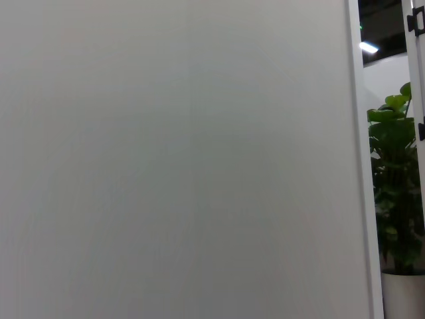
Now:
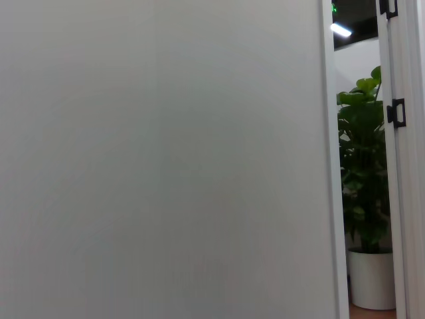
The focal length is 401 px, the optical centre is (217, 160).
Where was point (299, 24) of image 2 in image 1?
[328, 44]
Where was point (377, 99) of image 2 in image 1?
[407, 116]
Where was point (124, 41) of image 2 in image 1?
[159, 66]
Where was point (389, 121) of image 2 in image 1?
[421, 139]
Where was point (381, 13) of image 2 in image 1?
[409, 30]
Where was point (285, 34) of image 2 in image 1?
[314, 55]
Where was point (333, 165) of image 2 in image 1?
[365, 184]
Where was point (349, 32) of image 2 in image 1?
[376, 49]
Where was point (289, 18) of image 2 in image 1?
[317, 39]
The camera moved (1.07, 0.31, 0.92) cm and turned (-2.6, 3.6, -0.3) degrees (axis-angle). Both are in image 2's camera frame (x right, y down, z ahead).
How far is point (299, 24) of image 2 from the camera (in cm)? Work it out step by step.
In image 1: (328, 44)
Lens distortion: small
With the camera's turn undone = (328, 44) rotated by (2.6, -3.6, 0.3) degrees = (303, 26)
Disparity in x = 303 - 299 = 4 px, too small to triangulate
Depth by eye ≈ 99.2 cm
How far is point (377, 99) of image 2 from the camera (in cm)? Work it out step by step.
In image 1: (407, 116)
Lens distortion: small
With the camera's turn undone = (407, 116) rotated by (2.6, -3.6, 0.3) degrees = (378, 100)
Disparity in x = 378 - 377 = 1 px, too small to triangulate
Depth by eye ≈ 261.4 cm
